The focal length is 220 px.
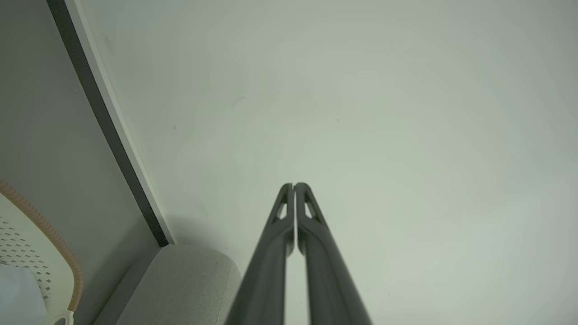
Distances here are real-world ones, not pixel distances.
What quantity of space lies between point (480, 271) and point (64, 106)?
4.814ft

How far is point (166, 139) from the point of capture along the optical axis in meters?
0.58

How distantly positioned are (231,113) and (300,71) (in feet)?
0.63

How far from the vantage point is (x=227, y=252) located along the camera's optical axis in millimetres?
844

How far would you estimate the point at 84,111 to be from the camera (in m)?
0.51

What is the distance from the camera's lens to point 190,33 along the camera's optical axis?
1.453 ft

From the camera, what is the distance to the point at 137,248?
705 millimetres

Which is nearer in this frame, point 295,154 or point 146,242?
point 295,154

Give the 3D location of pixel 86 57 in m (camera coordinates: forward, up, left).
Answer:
(0.461, 0.255, 0.448)

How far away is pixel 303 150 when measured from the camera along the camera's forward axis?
1.942 ft

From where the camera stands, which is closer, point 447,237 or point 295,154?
point 295,154

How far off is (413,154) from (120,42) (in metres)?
0.75

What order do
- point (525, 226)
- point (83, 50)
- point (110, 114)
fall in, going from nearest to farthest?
point (83, 50) < point (110, 114) < point (525, 226)

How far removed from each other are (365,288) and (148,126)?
3.325 feet

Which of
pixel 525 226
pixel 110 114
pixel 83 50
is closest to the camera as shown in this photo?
pixel 83 50

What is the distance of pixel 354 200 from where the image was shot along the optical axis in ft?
2.25

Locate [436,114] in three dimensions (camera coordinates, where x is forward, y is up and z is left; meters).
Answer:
(0.530, 0.141, -0.363)

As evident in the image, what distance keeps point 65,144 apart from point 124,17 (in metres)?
0.30

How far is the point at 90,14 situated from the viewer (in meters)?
0.42

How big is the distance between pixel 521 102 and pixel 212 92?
74.2 cm

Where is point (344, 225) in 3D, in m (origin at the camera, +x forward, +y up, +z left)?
(0.747, -0.180, -0.188)

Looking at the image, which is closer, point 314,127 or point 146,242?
point 314,127

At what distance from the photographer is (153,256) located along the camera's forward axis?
0.64 meters
